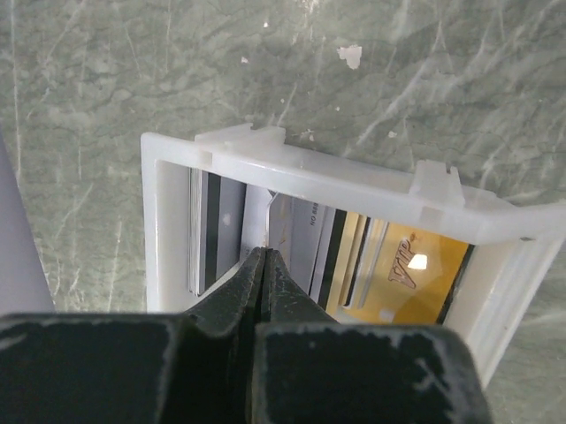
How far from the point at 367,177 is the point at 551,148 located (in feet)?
0.278

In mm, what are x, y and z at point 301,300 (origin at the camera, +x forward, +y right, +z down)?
(88, 5, 22)

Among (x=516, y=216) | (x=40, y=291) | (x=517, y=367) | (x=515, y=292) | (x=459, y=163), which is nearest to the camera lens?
(x=516, y=216)

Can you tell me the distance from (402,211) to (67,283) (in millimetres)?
367

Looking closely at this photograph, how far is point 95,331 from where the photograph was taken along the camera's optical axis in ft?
0.108

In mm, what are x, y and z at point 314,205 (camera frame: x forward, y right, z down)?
(198, 18, -5)

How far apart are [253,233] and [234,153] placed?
0.300 ft

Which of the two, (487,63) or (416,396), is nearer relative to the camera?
(416,396)

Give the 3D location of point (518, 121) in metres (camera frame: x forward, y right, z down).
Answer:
(0.162, 0.112, -0.044)

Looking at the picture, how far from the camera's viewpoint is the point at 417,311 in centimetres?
20.1

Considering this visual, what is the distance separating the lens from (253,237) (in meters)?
0.224

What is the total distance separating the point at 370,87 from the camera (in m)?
0.182

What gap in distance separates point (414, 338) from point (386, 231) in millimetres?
163

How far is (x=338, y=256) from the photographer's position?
0.651ft

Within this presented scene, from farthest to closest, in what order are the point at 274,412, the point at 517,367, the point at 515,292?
the point at 517,367, the point at 515,292, the point at 274,412

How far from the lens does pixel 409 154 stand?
0.610 feet

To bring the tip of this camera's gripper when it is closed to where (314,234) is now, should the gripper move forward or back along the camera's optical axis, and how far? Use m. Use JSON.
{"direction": "forward", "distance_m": 0.054}

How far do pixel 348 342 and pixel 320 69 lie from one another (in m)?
0.183

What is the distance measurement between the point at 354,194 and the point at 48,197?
318 mm

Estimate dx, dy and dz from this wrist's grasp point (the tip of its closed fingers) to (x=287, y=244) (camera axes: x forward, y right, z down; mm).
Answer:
(57, 2, -1)

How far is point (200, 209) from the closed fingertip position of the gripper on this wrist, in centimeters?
5.8

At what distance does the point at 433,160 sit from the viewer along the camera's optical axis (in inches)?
7.14

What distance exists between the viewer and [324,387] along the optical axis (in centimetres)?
3.0

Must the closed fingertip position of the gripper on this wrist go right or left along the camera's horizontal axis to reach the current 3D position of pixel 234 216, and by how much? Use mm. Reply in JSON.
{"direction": "left", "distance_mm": 31}

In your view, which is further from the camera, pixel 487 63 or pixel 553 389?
pixel 553 389

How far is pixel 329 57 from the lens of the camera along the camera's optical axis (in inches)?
7.30

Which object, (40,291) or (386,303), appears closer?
(386,303)
